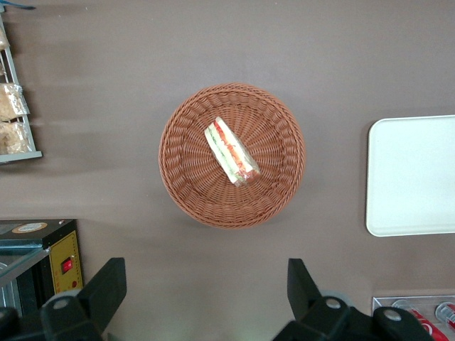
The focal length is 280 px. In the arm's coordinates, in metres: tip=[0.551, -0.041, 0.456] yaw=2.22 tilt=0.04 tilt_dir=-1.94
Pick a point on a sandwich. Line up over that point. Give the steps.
Sandwich: at (232, 152)
Where the gripper would land: (226, 170)
Offset right in the image ≈ 0.012 m
Offset up in the image ≈ 0.046 m
Image right, in the arm's axes = (cos(yaw), sin(yaw)) = (cos(2.22), sin(2.22)) = (-0.605, 0.797)
Image up, in the arm's axes = (-sin(yaw), cos(yaw)) = (-0.797, -0.605)
Move = offset right × image right + offset up × image up = 0.012 × (-0.605, 0.797) + 0.046 × (-0.797, -0.605) = (-0.044, -0.018) m
Target = tip + move = (0.551, -0.041) + (-0.044, -0.018) = (0.507, -0.059) m
Length of the move = √((-0.044)² + (-0.018)²) = 0.048 m
Lined up to begin with (within 0.02 m)? 0.048 ≥ 0.02, so no
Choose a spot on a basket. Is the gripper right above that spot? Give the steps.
Basket: at (185, 185)
Where the gripper would land: (226, 170)
Offset right in the image ≈ -0.090 m
Offset up in the image ≈ -0.029 m
Image right, in the arm's axes = (cos(yaw), sin(yaw)) = (cos(2.22), sin(2.22)) = (-0.605, 0.797)
Image up, in the arm's axes = (-sin(yaw), cos(yaw)) = (-0.797, -0.605)
Move = offset right × image right + offset up × image up = -0.090 × (-0.605, 0.797) + (-0.029) × (-0.797, -0.605) = (0.078, -0.054) m
Target = tip + move = (0.551, -0.041) + (0.078, -0.054) = (0.629, -0.095) m
Length of the move = √(0.078² + (-0.054)²) = 0.095 m
Lined up (within 0.02 m)? 0.095 ≥ 0.02, so no
